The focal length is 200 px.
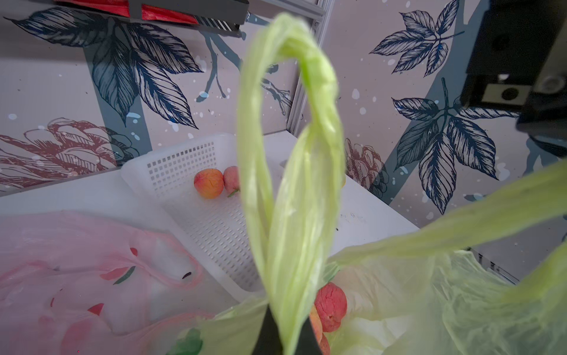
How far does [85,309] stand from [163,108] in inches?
17.49

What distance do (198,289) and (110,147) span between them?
0.417 m

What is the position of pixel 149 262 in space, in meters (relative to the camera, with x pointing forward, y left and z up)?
(0.350, 0.232, -0.147)

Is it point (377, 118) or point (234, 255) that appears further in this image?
point (377, 118)

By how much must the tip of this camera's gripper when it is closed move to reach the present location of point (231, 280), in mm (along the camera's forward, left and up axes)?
(168, 67, -82)

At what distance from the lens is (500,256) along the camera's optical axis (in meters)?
0.554

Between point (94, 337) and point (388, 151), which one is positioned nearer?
point (94, 337)

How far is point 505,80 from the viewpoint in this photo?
0.342 ft

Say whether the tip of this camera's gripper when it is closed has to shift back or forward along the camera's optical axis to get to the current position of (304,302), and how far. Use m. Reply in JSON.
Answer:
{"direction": "back", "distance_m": 0.017}

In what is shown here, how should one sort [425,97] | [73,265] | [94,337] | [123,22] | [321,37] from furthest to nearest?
[321,37] → [425,97] → [123,22] → [73,265] → [94,337]

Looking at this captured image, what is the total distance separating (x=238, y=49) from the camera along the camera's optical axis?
24.28 inches

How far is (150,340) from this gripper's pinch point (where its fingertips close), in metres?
0.304

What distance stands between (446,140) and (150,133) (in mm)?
837

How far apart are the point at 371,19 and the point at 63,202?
2.952 feet

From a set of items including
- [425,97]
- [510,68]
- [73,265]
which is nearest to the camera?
[510,68]

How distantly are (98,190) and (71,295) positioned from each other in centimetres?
22.3

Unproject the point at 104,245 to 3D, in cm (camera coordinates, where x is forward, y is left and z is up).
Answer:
(33.6, 29.9, -11.3)

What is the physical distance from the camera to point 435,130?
579 millimetres

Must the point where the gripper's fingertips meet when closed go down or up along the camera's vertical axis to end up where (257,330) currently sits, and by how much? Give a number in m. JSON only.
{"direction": "down", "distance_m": 0.118}

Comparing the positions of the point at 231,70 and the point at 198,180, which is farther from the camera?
the point at 231,70

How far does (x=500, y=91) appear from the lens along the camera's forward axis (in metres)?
0.105

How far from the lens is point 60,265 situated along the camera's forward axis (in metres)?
0.314

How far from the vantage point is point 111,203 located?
1.380 feet

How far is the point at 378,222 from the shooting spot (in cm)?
58.0

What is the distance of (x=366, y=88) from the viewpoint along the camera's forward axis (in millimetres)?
681

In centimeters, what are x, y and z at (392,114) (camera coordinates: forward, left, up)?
(64.8, -35.7, 18.1)

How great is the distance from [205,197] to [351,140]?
570mm
